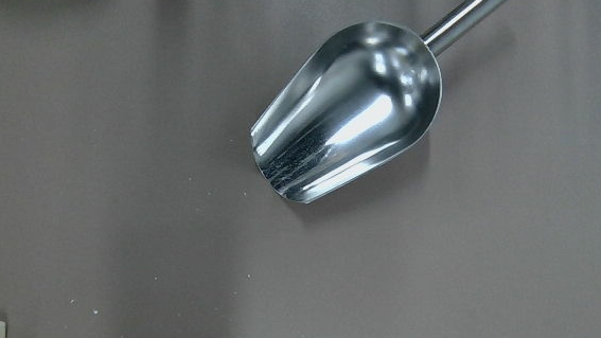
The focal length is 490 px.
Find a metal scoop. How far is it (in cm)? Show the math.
Position in the image: (351, 111)
Endpoints: (353, 26), (438, 110)
Size in pixels = √((438 - 353)² + (110 - 26)²) = 120 px
Actual size ≈ 8.5 cm
Distance = focal length · actual size / size in pixels = 490 · 8.5 / 120 = 34.7 cm
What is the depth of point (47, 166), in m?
0.38
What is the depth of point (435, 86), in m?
0.34
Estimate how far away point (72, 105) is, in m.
0.38
